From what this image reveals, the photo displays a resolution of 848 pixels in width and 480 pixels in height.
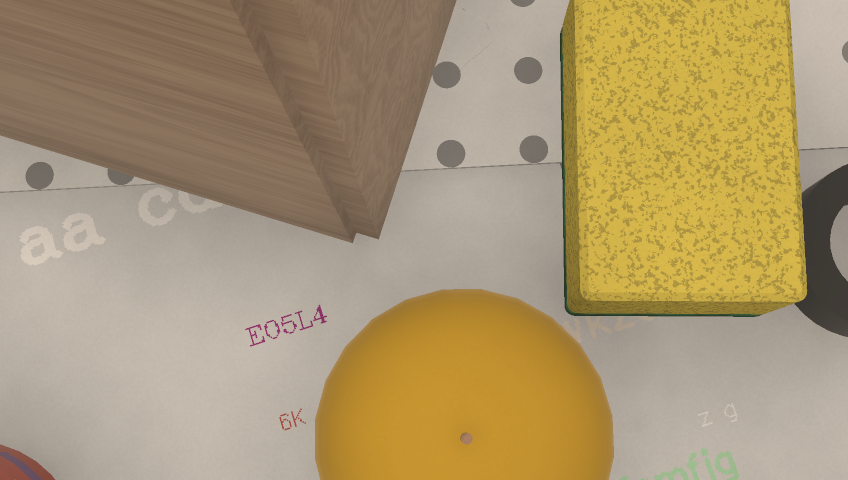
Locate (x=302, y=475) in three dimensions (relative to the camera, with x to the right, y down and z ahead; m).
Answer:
(-0.036, 0.070, 0.302)

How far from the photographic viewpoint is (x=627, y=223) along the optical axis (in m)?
0.272

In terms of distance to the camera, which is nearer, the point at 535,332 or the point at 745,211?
the point at 535,332

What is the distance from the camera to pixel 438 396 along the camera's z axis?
0.236m

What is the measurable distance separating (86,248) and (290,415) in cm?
8.3

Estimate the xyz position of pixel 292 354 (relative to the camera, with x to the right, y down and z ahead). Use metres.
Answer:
(-0.040, 0.035, 0.309)

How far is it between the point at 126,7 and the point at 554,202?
186 mm

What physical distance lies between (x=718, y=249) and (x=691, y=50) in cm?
5.6

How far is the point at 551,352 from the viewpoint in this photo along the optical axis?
247 millimetres

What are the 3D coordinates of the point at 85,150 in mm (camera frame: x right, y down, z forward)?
(-99, -26, 298)

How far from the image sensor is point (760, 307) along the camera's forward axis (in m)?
0.282

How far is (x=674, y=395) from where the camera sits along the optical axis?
0.998ft

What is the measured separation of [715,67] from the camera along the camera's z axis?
0.279m

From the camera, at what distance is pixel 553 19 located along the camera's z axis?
32.5 cm

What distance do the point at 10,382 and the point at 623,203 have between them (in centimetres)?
19.1

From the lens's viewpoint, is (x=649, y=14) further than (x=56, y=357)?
No

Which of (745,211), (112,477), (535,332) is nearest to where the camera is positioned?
(535,332)

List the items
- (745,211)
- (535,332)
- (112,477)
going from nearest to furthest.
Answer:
(535,332) → (745,211) → (112,477)

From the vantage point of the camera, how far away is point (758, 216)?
0.271 m

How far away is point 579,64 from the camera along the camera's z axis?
0.281 m

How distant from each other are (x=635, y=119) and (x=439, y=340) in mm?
86

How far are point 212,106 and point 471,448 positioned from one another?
9.7 cm

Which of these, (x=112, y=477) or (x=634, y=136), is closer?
(x=634, y=136)
